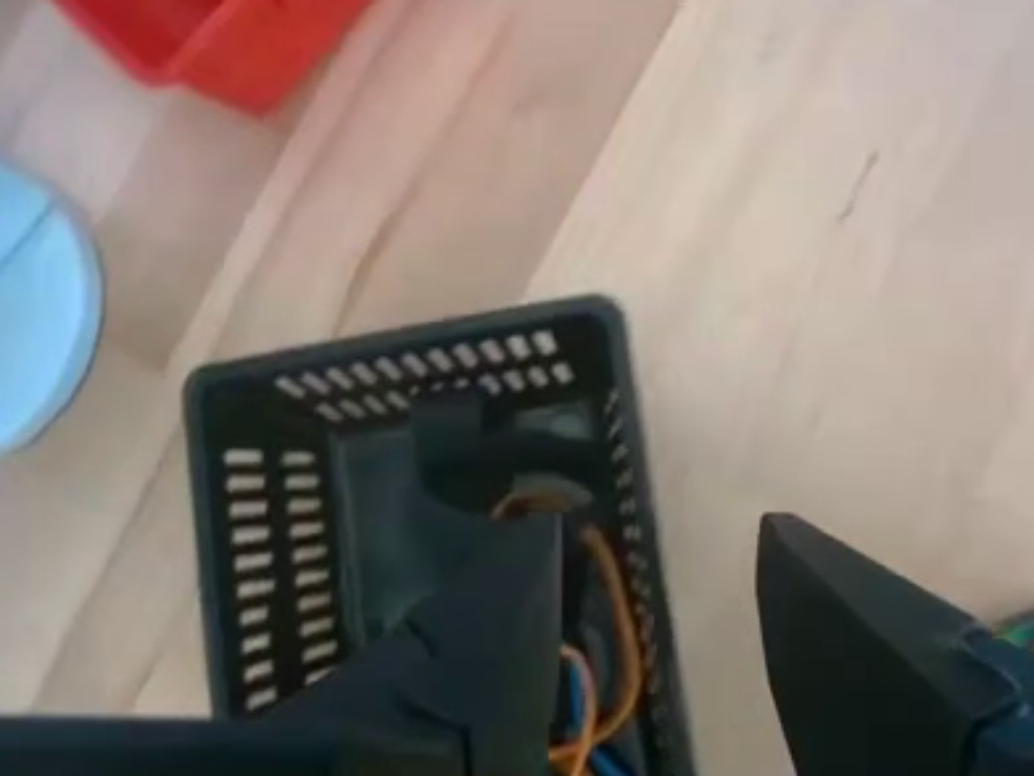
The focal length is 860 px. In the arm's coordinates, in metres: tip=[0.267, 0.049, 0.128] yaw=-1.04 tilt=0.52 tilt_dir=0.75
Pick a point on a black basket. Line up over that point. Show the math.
Black basket: at (302, 418)
Where the gripper would land: (676, 545)
Gap right in the image ≈ -0.105 m
Gap up in the image ≈ 0.036 m
Image right, in the arm's axes = (cos(yaw), sin(yaw)) = (cos(-1.04), sin(-1.04)) = (0.506, -0.862)
Image up, in the arm's axes = (-sin(yaw), cos(yaw)) = (0.862, 0.506)
Move = gap right × image right + gap up × image up = -0.105 × (0.506, -0.862) + 0.036 × (0.862, 0.506) = (-0.022, 0.109) m
New position = tip + move = (0.267, 0.049) + (-0.022, 0.109) = (0.245, 0.158) m
Distance to move = √((-0.022)² + 0.109²) = 0.111 m
Already lined up (within 0.02 m)? 0.111 ≥ 0.02, so no
